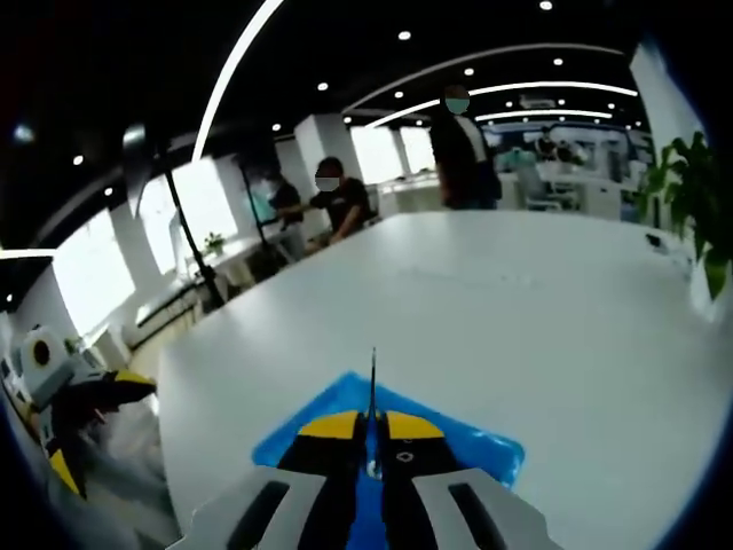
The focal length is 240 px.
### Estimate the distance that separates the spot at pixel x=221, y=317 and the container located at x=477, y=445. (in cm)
66.7

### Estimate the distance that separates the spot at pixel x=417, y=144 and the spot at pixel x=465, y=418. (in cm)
644.7

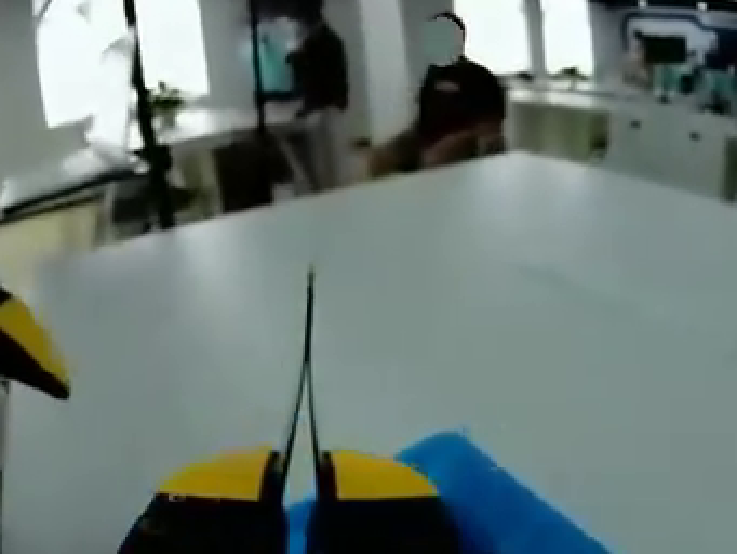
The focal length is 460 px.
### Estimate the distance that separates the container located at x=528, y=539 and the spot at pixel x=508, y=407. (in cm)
14.2

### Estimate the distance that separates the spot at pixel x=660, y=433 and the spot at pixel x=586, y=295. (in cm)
21.7

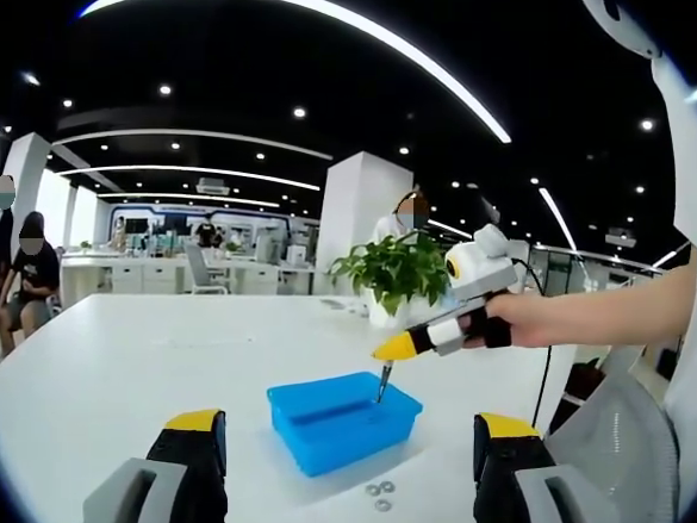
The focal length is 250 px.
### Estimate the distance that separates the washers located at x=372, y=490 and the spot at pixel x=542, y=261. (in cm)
578.8

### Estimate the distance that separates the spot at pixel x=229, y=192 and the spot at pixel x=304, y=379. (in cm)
535.5

